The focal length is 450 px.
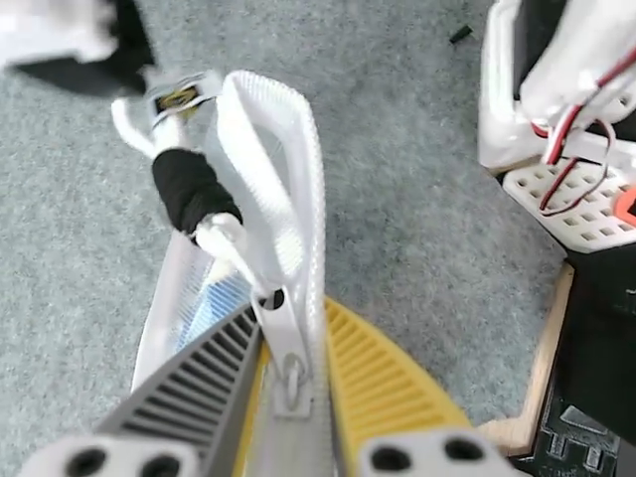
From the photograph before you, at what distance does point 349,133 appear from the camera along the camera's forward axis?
0.972 ft

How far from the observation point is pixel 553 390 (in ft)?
0.800

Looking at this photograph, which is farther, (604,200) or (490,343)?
(490,343)

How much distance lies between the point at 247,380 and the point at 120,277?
227mm

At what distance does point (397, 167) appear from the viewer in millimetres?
285

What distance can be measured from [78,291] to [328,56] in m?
0.244

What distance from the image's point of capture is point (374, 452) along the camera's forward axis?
91mm

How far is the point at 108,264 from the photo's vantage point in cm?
32.5

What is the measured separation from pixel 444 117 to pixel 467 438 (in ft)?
0.746

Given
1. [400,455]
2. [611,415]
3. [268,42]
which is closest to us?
[400,455]

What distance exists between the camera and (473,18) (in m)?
0.287

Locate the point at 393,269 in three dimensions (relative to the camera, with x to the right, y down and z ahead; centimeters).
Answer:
(5.3, 2.2, 27.7)

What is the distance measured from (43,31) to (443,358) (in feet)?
0.796

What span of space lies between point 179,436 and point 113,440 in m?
0.014

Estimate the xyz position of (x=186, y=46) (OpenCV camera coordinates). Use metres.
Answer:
(-0.090, -0.139, 0.337)

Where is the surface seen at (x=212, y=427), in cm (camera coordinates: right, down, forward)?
(-2.1, 4.4, 10.2)

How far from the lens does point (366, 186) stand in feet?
0.946

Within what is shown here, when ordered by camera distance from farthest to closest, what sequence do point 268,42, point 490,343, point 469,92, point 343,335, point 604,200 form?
point 268,42 → point 469,92 → point 490,343 → point 604,200 → point 343,335

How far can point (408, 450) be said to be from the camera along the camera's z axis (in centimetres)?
8.9

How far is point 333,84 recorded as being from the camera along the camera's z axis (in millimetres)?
304

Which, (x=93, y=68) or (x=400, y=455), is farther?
(x=93, y=68)

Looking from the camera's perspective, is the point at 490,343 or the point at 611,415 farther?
the point at 490,343

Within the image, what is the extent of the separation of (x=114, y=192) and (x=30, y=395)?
15.7 cm
